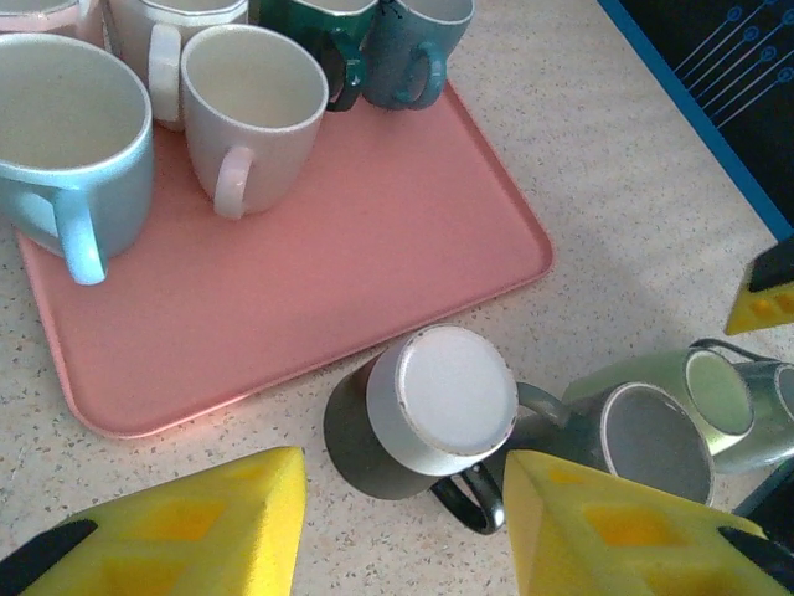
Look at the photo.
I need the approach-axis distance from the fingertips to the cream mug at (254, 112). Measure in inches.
9.8 in.

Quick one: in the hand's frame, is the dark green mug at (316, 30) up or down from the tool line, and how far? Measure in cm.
Up by 8.6 cm.

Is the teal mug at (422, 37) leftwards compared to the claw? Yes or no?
No.

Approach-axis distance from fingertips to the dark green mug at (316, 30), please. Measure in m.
0.287 m.

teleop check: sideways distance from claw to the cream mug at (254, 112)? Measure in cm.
Left by 9.4 cm.

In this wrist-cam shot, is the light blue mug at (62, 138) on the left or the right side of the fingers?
Left.

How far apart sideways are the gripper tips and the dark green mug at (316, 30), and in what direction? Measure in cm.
Left by 5.9 cm.

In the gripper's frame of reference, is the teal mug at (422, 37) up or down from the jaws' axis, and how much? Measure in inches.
Up by 3.3 in.

